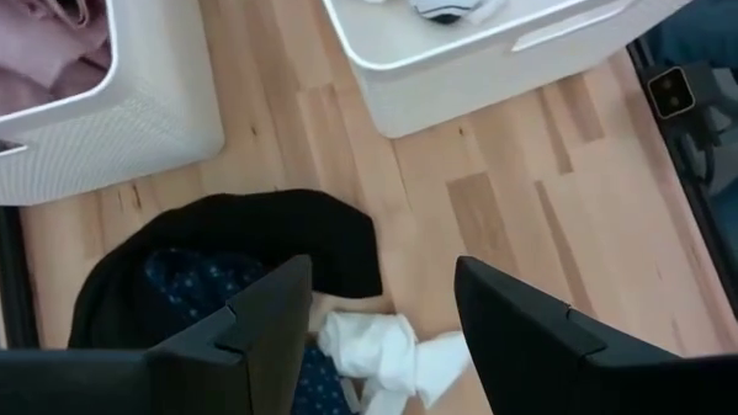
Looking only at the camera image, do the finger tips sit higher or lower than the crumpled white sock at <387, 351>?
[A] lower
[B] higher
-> B
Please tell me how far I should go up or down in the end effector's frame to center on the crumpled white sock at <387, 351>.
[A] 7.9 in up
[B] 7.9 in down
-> B
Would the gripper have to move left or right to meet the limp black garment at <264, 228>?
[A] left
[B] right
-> A
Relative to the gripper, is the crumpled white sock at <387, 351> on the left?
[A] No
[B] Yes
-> A
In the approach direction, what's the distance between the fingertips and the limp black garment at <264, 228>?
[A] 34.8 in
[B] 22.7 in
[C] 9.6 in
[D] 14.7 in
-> C
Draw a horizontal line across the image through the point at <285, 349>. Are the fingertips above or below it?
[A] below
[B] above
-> B
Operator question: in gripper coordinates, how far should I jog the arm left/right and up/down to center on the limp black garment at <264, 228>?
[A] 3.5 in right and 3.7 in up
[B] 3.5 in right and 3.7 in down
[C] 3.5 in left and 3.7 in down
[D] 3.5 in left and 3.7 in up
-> C
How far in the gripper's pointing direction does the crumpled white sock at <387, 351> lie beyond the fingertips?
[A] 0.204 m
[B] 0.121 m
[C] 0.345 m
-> A
